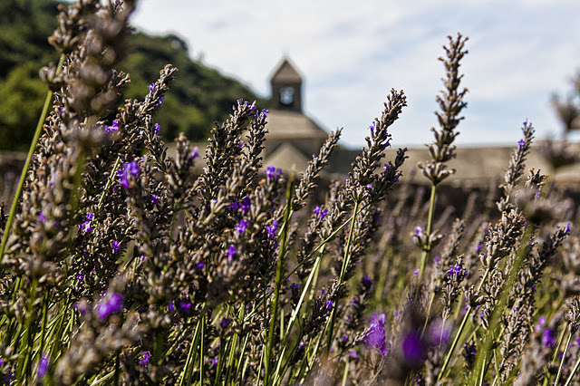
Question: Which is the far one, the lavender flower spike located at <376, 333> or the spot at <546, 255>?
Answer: the lavender flower spike located at <376, 333>

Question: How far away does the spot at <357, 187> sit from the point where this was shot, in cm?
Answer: 47.2 cm

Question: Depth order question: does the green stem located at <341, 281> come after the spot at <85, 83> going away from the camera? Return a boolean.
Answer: true

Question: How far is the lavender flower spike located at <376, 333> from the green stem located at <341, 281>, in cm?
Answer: 11.6 cm

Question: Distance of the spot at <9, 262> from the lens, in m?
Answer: 0.368 m

